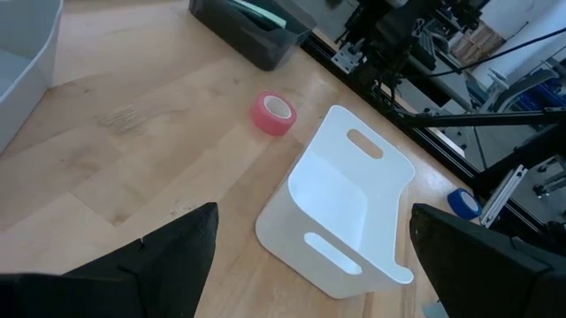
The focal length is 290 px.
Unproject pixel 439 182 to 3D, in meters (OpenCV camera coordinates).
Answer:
(0.315, 0.042, 0.584)

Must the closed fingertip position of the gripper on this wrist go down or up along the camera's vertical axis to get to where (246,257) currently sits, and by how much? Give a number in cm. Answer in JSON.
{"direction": "down", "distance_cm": 6.9}

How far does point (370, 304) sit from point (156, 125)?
29.7cm

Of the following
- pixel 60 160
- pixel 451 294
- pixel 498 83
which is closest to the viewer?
pixel 451 294

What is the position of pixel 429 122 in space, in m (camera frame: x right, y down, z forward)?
(0.312, -0.086, 0.617)

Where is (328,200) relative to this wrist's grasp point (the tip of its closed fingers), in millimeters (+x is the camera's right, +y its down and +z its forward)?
(46, 31, 260)

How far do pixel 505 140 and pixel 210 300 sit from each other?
13.264ft

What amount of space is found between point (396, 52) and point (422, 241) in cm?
56.7

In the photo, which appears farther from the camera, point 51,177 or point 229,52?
point 229,52

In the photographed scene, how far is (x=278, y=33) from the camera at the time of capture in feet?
1.463

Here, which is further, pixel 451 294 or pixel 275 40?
pixel 275 40

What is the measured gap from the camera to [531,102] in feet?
12.788

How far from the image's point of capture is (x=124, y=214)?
0.231 metres

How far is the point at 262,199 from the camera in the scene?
316mm

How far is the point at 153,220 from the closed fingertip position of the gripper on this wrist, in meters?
0.181

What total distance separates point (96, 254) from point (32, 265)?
0.035 m

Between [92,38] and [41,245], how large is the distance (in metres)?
0.248

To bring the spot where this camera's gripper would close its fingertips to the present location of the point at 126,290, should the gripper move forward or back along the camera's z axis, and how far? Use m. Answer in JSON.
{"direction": "back", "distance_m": 0.053}

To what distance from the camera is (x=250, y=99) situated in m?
0.417

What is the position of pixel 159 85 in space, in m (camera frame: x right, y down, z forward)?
(-0.150, -0.092, 0.340)

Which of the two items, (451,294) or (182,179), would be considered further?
(182,179)

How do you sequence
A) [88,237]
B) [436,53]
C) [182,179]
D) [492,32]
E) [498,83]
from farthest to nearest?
[492,32], [498,83], [436,53], [182,179], [88,237]

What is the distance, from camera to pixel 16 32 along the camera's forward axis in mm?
243

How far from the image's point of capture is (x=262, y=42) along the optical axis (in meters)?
0.455

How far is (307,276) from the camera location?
0.277m

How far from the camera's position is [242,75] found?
0.444m

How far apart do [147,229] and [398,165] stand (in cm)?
30.2
